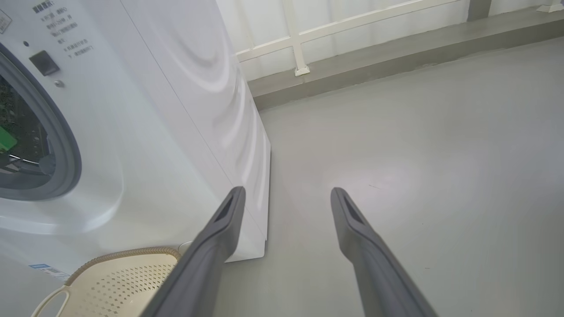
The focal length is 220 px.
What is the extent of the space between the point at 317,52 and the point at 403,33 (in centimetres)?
42.7

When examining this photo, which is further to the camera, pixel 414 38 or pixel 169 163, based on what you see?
pixel 414 38

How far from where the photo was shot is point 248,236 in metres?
0.429

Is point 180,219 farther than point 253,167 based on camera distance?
No

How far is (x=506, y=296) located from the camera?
1.043 ft

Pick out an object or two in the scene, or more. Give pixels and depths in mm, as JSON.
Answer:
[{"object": "white railing", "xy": [299, 40], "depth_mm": 992}, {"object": "basket", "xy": [119, 281], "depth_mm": 504}, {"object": "low grey kerb", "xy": [397, 57], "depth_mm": 917}]

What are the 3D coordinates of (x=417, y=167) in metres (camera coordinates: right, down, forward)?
(0.347, -0.024, 0.551)

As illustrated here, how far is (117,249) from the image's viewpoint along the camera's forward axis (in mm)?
454

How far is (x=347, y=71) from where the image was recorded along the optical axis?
95.7cm

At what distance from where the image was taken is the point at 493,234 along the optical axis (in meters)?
0.387

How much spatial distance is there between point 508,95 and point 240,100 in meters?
0.819

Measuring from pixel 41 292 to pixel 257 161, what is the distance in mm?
759

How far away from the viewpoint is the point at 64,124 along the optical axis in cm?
26.7

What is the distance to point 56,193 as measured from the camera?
0.356 metres

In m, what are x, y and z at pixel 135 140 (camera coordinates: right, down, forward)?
(-0.175, -0.044, 0.259)

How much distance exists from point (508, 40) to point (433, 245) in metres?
1.046

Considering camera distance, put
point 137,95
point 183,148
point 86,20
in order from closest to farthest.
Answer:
point 86,20 → point 137,95 → point 183,148

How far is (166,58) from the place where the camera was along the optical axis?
26.7 cm
